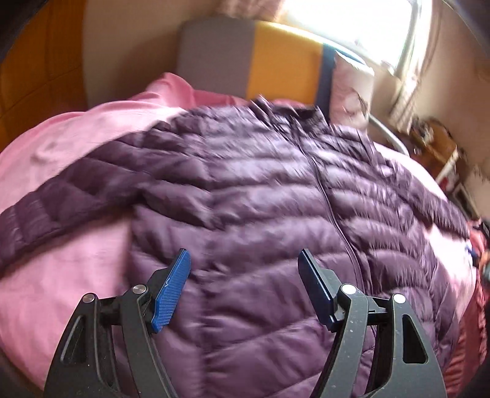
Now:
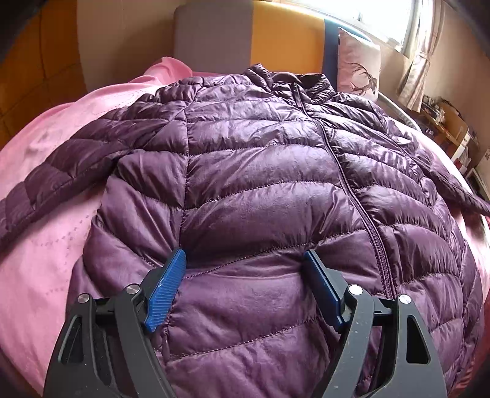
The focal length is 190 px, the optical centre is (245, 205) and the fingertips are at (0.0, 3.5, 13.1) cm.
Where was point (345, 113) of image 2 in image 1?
[335, 148]
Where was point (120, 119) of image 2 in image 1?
[138, 146]
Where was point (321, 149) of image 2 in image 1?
[313, 188]
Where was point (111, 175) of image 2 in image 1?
[139, 202]
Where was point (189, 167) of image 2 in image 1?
[211, 200]
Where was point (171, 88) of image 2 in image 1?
[185, 119]
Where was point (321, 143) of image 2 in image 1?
[314, 182]
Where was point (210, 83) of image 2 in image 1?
[218, 116]
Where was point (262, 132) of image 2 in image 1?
[267, 172]
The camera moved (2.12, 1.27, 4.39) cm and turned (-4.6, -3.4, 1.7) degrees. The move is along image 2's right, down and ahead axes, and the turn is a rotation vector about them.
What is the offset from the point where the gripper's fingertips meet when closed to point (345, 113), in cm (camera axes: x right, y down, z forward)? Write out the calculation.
In image 1: (335, 148)
Lens distortion: too large to triangulate
Depth ≈ 23.9 cm
Right of the camera ≈ 15.5 cm
Down from the camera ≈ -14.3 cm
Offset = (right, down, depth) - fingertips = (15.5, -14.3, 23.9) - (0.0, 3.5, 13.1) = (15.5, -17.8, 10.8) cm
Would the fingertips close on that exact spot? no
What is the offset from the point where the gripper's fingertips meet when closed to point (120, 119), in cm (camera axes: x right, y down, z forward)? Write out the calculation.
In image 1: (138, 146)
Lens distortion: too large to triangulate
Depth ≈ 18.9 cm
Right of the camera ≈ -16.5 cm
Down from the camera ≈ -11.3 cm
Offset = (right, down, depth) - fingertips = (-16.5, -11.3, 18.9) - (0.0, 3.5, 13.1) = (-16.5, -14.8, 5.8) cm
Would the fingertips close on that exact spot? no
